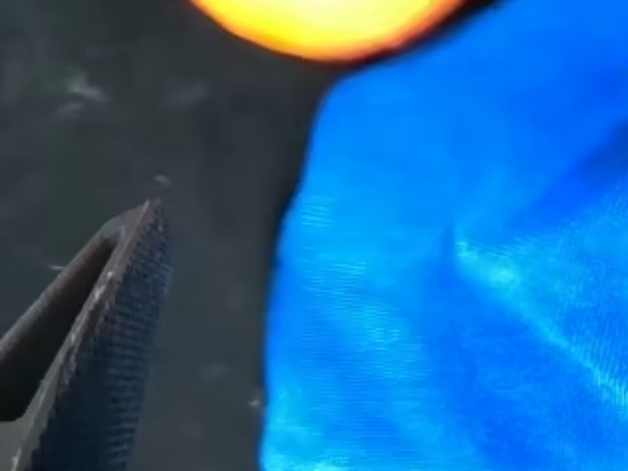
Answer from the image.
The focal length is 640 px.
Prompt: depth from camera for the blue towel located at (x=603, y=237)
1: 9.8 inches
2: 5.8 inches
Response: 2

Prompt: What's the distance to the surface at (x=609, y=201) from the camera position?
1: 9.7 inches
2: 5.7 inches
Response: 2

Prompt: Looking at this photo, is the surface at (x=156, y=126) or the surface at (x=420, y=199) farther from where the picture was taken?
1: the surface at (x=156, y=126)
2: the surface at (x=420, y=199)
Response: 1

Prompt: Not the pixel distance, the real one: how far is the surface at (x=318, y=261) from the blue towel located at (x=603, y=237)?
1: 0.9 inches
2: 2.6 inches
3: 1.8 inches
4: 1.3 inches
Response: 2

Prompt: How long would a straight line from the surface at (x=420, y=199) to the surface at (x=156, y=126) be?
1: 2.9 inches
2: 1.3 inches
3: 6.3 inches
4: 0.6 inches
Response: 1

